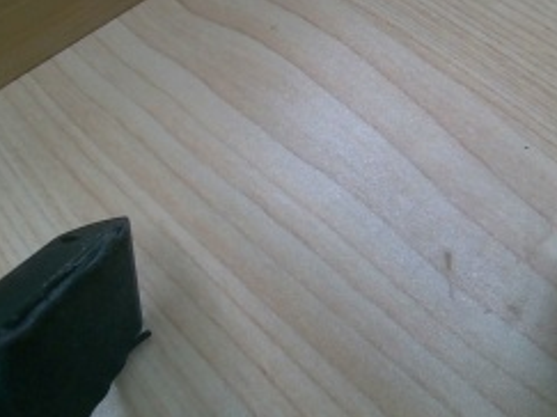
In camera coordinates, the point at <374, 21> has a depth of 12.9 centimeters.
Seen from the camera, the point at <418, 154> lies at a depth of 11.0 centimeters.
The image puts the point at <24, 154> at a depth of 12.0 centimeters.
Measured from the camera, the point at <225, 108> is 12.0 centimeters away.
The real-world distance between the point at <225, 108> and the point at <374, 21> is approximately 4.7 centimeters.
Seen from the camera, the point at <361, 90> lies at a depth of 11.9 centimeters.
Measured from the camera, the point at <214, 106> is 12.1 centimeters away.
